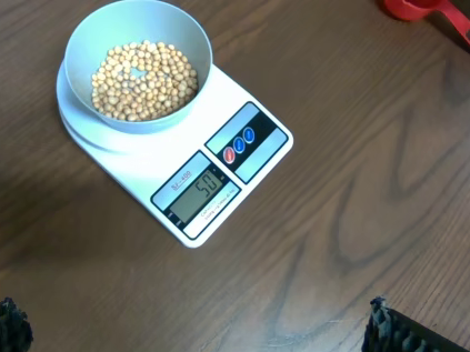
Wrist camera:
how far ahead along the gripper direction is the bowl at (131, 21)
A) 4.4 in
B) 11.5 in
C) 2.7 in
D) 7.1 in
B
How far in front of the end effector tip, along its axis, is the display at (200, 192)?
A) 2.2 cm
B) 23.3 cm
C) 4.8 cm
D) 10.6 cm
B
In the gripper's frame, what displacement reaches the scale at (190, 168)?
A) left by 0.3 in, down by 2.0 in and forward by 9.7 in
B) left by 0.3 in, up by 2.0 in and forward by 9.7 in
A
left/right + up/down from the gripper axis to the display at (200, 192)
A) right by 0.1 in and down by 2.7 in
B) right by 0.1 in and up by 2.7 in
A
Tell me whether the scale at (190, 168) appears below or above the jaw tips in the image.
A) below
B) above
B
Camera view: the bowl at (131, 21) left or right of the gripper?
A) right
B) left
B
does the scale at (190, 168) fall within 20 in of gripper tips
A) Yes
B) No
A
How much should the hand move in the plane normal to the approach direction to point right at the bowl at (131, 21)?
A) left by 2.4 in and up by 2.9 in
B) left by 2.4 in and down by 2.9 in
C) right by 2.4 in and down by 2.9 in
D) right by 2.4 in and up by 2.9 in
A
